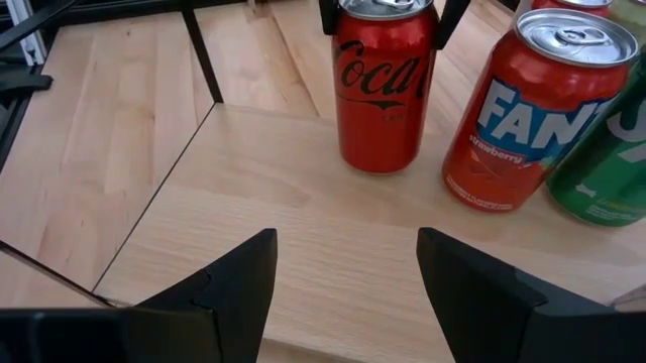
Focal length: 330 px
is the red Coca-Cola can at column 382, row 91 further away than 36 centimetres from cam No
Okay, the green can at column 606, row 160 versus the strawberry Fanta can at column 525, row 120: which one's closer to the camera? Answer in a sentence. Of the green can at column 606, row 160 and the strawberry Fanta can at column 525, row 120, the shallower in depth is the strawberry Fanta can.
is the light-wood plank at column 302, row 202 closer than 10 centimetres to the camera No
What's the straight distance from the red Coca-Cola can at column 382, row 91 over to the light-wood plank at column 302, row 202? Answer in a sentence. The light-wood plank at column 302, row 202 lies at a distance from the red Coca-Cola can at column 382, row 91 of about 10.0 centimetres.
